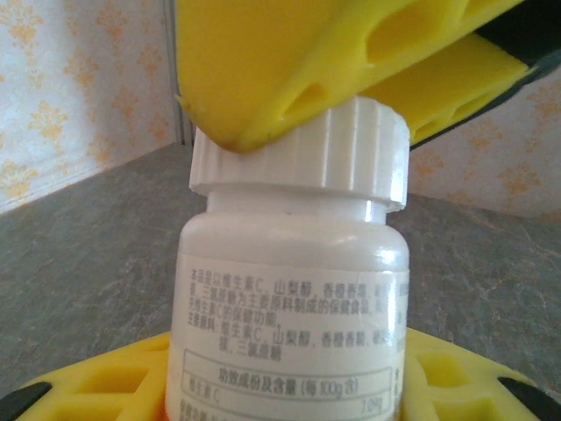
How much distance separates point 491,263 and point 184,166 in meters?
0.486

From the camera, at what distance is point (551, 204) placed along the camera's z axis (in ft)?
1.758

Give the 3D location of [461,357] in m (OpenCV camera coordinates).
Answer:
(0.037, 0.029, 0.067)

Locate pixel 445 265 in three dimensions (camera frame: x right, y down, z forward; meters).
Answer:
(0.196, 0.063, 0.397)

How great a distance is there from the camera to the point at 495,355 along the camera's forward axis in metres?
0.289

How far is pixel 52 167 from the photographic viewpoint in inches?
19.62

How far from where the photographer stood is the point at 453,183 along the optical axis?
582 mm

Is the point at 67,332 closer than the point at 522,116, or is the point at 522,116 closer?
the point at 67,332

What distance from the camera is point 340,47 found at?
0.131 feet

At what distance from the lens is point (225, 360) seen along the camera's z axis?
0.167 ft

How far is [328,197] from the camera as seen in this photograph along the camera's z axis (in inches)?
2.18

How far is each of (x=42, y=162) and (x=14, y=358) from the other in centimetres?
31.3

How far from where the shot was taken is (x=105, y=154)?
580 mm

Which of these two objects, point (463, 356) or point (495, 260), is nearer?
point (463, 356)

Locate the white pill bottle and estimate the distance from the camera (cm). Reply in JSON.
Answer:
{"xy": [294, 298], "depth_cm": 5.0}

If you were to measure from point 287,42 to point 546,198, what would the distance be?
2.135ft

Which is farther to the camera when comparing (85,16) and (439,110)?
(85,16)

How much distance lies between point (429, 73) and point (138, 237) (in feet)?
1.299
